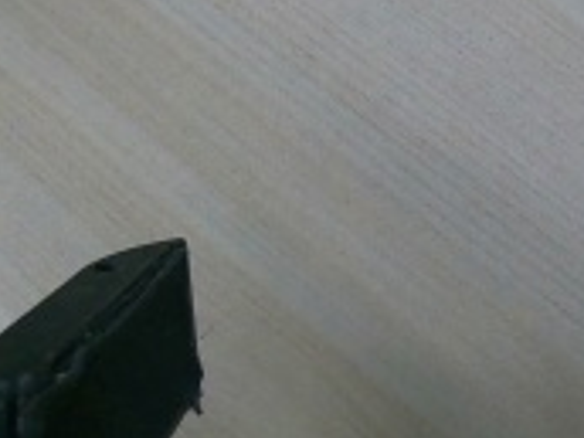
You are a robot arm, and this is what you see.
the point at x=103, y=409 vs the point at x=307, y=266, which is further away The point at x=307, y=266
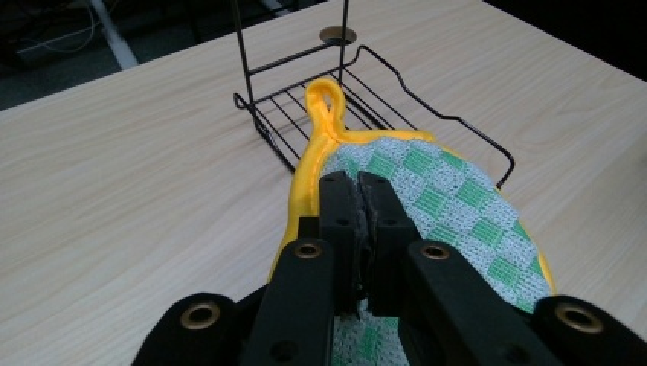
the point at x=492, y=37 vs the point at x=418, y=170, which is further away The point at x=492, y=37
